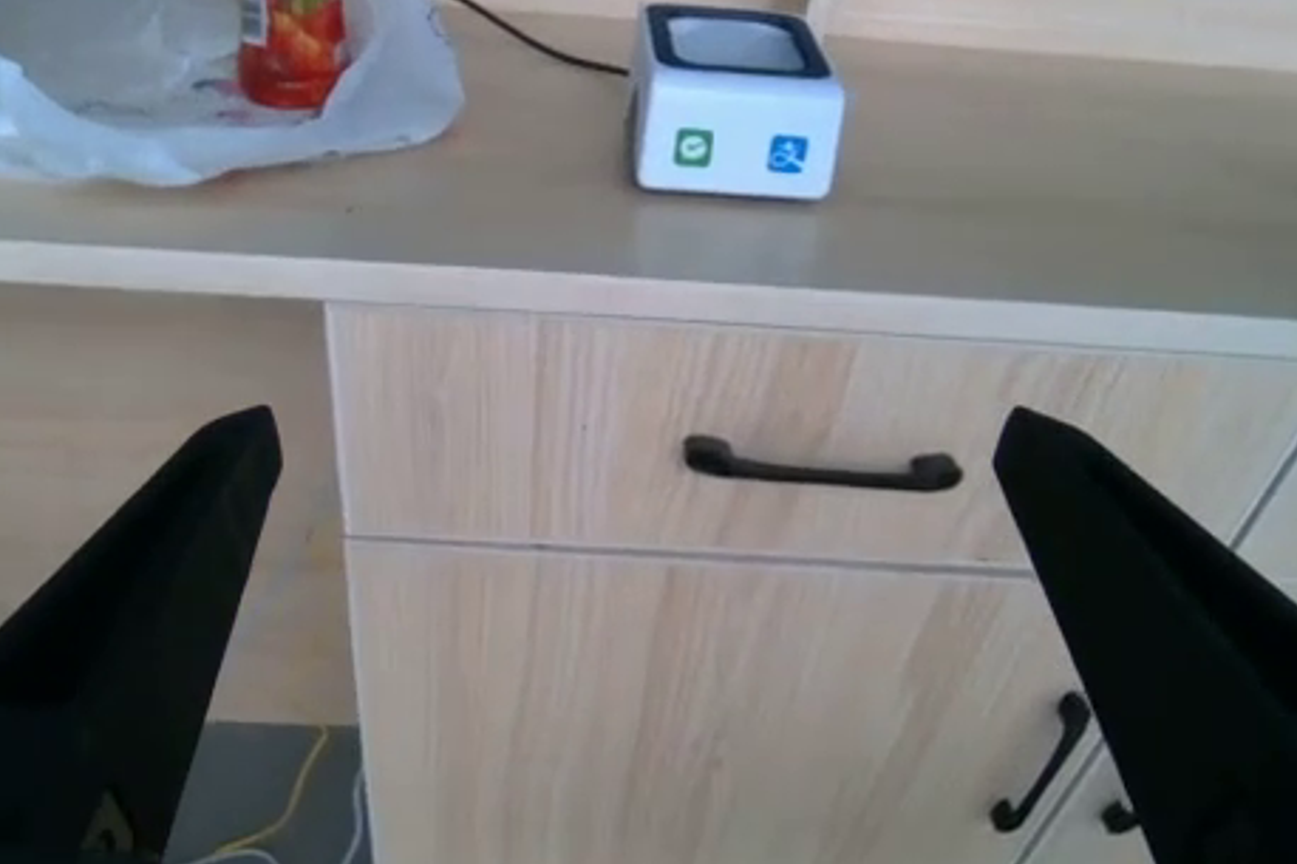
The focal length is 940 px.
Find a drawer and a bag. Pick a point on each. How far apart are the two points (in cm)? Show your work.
Drawer: pixel (516, 417), depth ≈ 43.3 cm
Bag: pixel (46, 55), depth ≈ 55.4 cm
Gap across the image ≈ 37.1 cm
Depth gap = 55.4 - 43.3 = 12.1 cm
Distance = √(gap across the image² + depth gap²) = √(37.1² + 12.1²) = 39.0 cm
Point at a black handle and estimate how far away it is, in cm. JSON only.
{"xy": [1015, 811], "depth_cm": 61.6}
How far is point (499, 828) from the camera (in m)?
0.638
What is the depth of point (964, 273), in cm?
42.0
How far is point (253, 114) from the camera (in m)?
0.514
